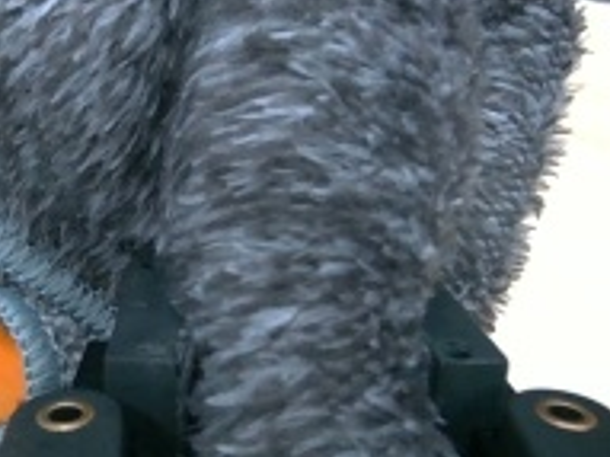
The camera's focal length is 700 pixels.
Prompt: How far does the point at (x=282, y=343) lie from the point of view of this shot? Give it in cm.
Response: 7.3 cm

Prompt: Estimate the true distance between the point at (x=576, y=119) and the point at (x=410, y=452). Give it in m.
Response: 0.248 m

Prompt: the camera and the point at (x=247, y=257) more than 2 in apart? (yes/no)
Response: yes

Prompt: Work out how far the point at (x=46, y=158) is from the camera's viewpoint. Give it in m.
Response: 0.091 m

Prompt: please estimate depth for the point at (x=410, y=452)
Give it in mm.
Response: 71 mm

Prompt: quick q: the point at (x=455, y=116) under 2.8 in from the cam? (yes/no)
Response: no

